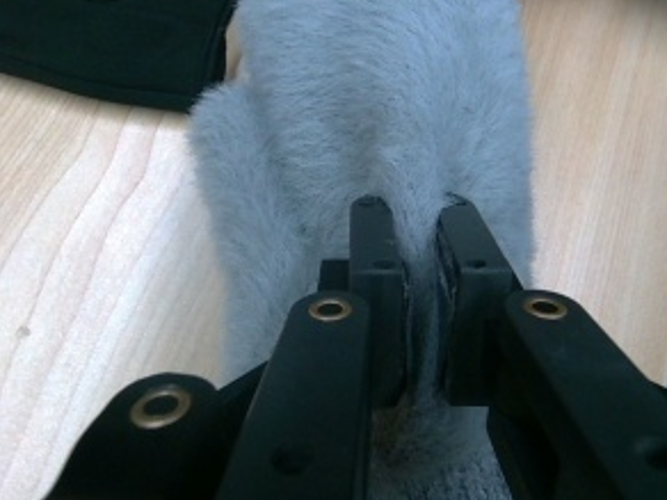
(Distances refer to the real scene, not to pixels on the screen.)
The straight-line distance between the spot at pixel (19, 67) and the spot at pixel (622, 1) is 12 inches.
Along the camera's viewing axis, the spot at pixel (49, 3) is 8 inches out.
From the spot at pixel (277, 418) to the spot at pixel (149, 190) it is 7 inches.
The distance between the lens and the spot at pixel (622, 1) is 10 inches.
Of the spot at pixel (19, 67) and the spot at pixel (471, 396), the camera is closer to the spot at pixel (471, 396).
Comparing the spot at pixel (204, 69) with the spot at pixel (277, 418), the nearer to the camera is the spot at pixel (277, 418).
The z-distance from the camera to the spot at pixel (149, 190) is 8 inches.
